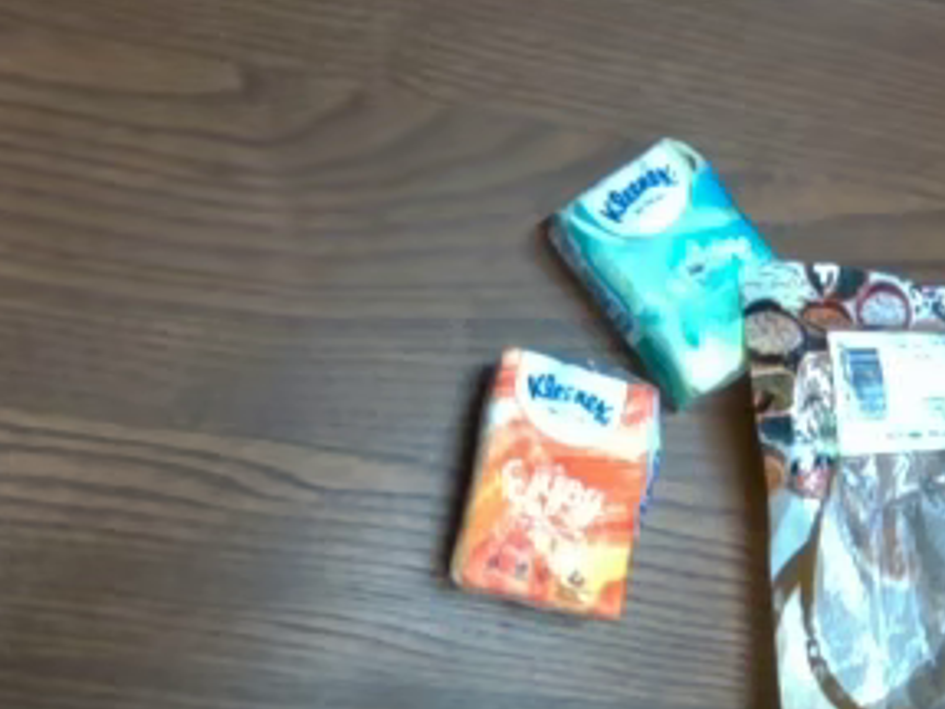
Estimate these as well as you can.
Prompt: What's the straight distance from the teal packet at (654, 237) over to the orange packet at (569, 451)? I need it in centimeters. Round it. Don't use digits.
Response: eight centimetres

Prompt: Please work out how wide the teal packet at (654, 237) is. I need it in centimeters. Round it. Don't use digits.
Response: six centimetres

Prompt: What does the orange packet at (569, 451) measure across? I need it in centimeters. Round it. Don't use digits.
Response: five centimetres

